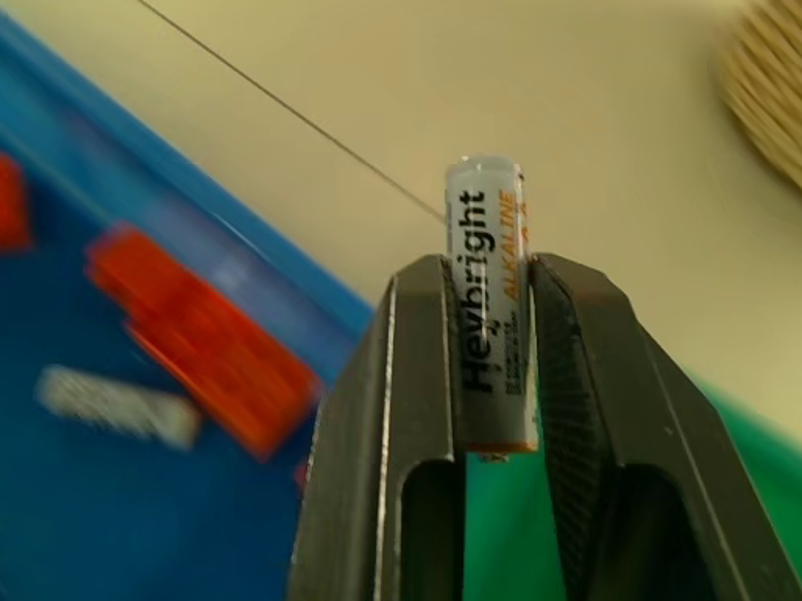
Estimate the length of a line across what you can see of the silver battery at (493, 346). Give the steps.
Physical size ≈ 4.5 cm
Opposite edges: (481, 158), (501, 454)
Size in pixels = √((501 - 481)² + (454 - 158)²) = 297 px
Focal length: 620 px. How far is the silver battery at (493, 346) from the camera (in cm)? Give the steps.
Distance = focal length · physical size / size in pixels = 620 · 4.5 / 297 = 9.4 cm
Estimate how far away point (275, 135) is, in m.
0.28
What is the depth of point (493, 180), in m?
0.10
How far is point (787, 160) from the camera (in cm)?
33.9
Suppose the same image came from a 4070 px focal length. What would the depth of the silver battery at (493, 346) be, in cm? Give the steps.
Distance = focal length · physical size / size in pixels = 4070 · 4.5 / 297 = 61.7 cm
